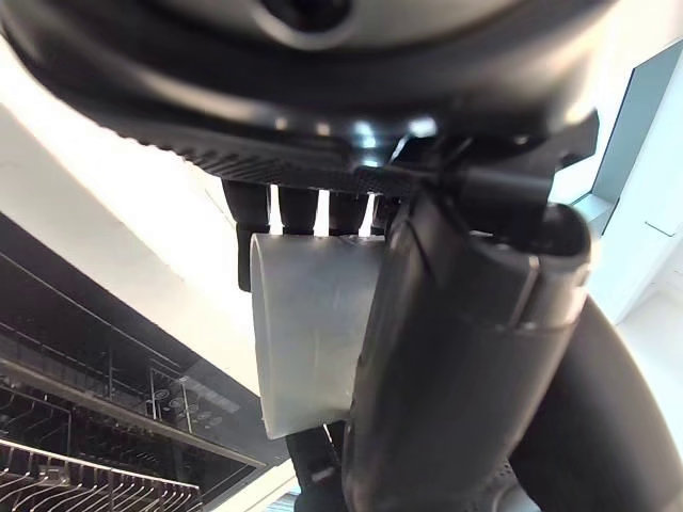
Of the point at column 364, row 241 and the point at column 603, row 424, the one in front from the camera's view is the point at column 603, row 424.
Seen from the camera, the point at column 528, row 349 lies at a depth of 5 cm.
Measured from the camera, the point at column 70, row 198 is 18 cm away.
The camera is separated from the point at column 507, row 250 by 5 cm.
Comparing the point at column 392, row 219 with the point at column 155, row 76, the object at greater depth is the point at column 392, row 219.
